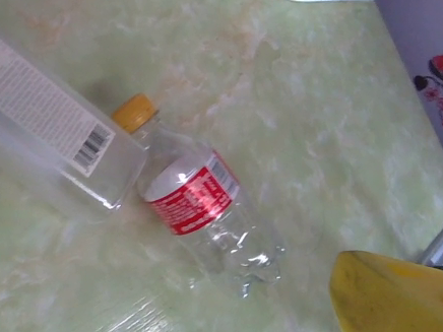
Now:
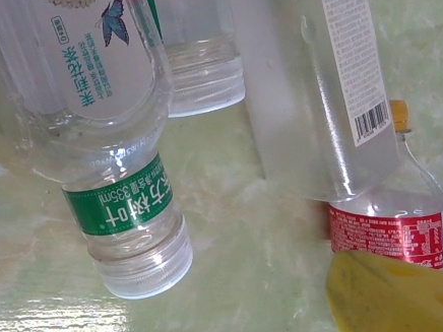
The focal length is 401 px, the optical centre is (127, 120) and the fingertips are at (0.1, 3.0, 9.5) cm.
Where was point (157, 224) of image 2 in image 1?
out of view
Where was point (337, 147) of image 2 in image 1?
[79, 183]
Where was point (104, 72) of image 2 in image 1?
out of view
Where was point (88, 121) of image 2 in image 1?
out of view
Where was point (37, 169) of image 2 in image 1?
out of view
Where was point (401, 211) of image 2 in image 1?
[177, 182]
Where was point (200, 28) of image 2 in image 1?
out of view
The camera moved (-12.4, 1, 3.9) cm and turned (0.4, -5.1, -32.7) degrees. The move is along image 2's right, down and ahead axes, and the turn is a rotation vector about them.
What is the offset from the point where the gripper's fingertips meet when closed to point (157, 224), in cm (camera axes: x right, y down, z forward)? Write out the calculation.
Same point in image 1: out of view, so can't triangulate
Depth ≈ 14.6 cm
Right of the camera = (x - centre x) × depth / focal length = (157 - 127) × 14.6 / 401 = 1.1 cm
Down from the camera = (y - centre y) × depth / focal length = (224 - 120) × 14.6 / 401 = 3.8 cm
From the fingertips = (right, down, depth) - fingertips = (1.1, 3.8, 14.6) - (0.1, 3.0, 9.5) = (1.0, 0.8, 5.1) cm
Between the fingers? no
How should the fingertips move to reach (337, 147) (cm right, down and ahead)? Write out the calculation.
Same point in image 1: (79, 183)
Lens distortion: small
With the camera's turn undone = (79, 183) rotated by (-0.4, 5.1, 32.7) degrees = (86, 159)
Parallax in x = 86 - 337 = -251 px
Pixels from centre = 86 - 127 = -41 px
Depth = (focal length × move right - pixels from centre × move ahead) / parallax = (401 × (-12.4) - (-41) × 3.9) / (-251) = (-4972.4 - (-159.9)) / (-251) = -4812.5 / (-251) = 19.2 cm
Right of the camera = (x - centre x) × depth / focal length = (337 - 127) × 19.2 / 401 = 10.1 cm
Down from the camera = (y - centre y) × depth / focal length = (147 - 120) × 19.2 / 401 = 1.3 cm
From the fingertips = (right, down, depth) - fingertips = (10.1, 1.3, 19.2) - (0.1, 3.0, 9.5) = (10.0, -1.7, 9.7) cm
Between the fingers? no
